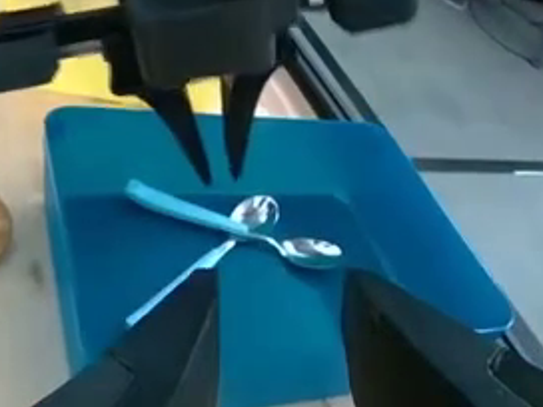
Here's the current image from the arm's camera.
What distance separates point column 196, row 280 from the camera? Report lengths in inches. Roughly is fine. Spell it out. Four inches
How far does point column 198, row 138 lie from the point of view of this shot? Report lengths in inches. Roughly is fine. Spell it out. Twelve inches
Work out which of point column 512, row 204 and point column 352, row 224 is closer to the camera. Point column 352, row 224
